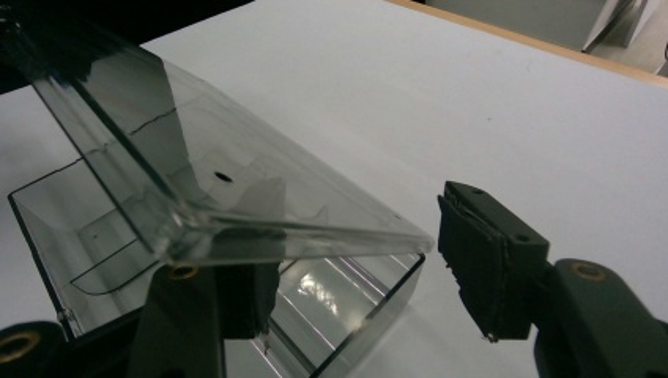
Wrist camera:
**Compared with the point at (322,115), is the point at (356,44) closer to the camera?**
no

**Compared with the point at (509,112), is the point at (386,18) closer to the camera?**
no

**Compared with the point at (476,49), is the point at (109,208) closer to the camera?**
yes

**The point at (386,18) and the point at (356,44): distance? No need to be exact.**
Roughly 7 centimeters.

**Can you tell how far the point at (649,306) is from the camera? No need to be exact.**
Close to 17 centimeters.

